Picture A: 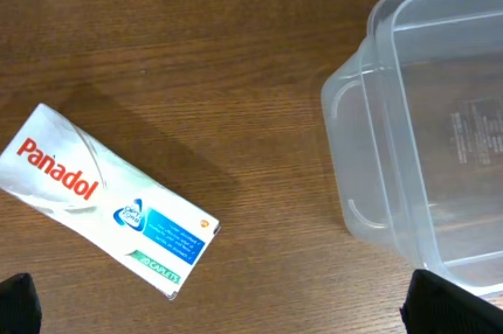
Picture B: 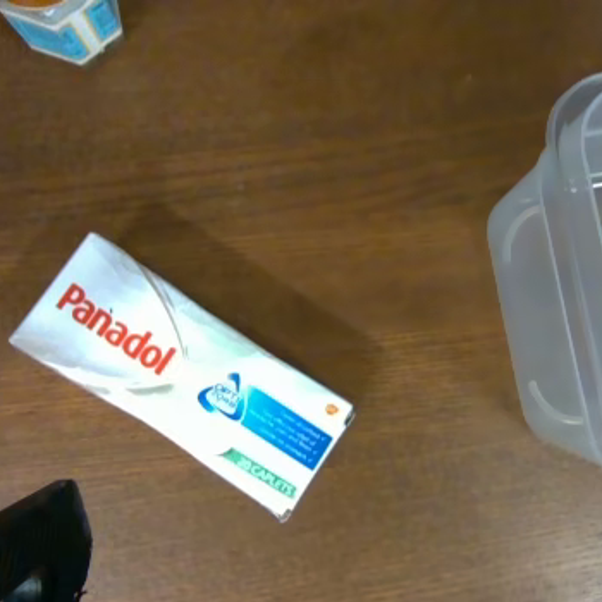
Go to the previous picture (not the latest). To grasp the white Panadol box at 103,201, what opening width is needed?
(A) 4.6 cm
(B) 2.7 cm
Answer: A
